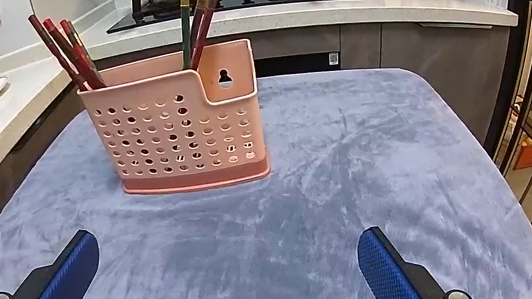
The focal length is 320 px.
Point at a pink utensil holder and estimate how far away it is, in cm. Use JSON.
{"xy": [176, 129], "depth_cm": 32.7}
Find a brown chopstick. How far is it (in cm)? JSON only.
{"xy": [49, 42], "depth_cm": 28.7}
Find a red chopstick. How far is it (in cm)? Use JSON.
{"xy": [199, 40], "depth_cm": 31.3}
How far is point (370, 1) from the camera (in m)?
0.769
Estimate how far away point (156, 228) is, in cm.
33.2
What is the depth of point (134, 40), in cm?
78.2
